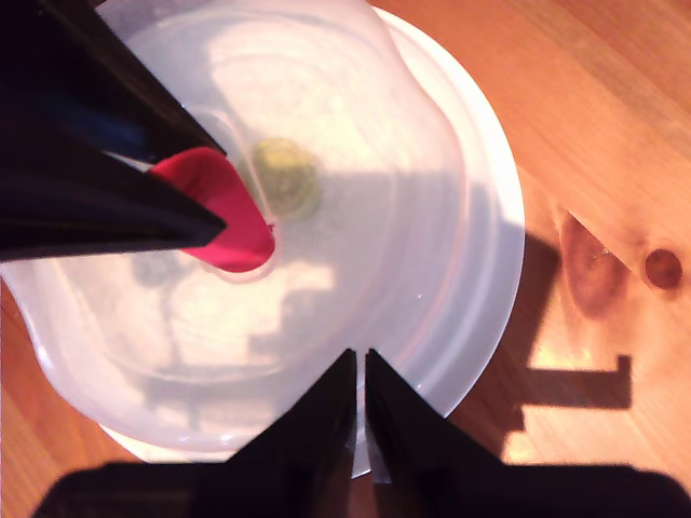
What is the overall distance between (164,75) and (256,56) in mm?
41

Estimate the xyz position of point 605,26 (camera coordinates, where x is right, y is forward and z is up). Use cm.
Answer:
(10.6, 20.6, 9.7)

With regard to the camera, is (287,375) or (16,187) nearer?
(16,187)

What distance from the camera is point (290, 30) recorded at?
210mm

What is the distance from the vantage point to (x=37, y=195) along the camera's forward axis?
8.8 cm

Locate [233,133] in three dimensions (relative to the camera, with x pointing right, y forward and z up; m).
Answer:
(-0.052, 0.215, 0.055)

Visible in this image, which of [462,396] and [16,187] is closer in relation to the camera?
[16,187]

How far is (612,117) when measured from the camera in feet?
0.660

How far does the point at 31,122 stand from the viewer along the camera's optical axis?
0.279 ft

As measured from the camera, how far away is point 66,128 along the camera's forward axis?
12.2 cm

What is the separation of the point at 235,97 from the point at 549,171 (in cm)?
13.7

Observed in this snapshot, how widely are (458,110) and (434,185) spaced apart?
0.099ft

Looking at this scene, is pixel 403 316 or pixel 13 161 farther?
pixel 403 316

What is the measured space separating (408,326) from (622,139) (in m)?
0.115

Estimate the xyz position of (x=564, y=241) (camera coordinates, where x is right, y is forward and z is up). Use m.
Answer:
(0.085, 0.198, 0.007)

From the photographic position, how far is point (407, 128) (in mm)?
201

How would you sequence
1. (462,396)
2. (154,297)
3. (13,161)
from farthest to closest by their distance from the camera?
(154,297) → (462,396) → (13,161)

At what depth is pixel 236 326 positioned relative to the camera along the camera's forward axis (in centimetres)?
20.4

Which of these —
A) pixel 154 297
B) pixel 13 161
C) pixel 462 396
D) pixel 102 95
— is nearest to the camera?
pixel 13 161

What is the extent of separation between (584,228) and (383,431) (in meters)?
0.142

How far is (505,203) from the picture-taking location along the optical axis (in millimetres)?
187

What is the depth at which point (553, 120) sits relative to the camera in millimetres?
204

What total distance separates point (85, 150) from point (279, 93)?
13.3 cm
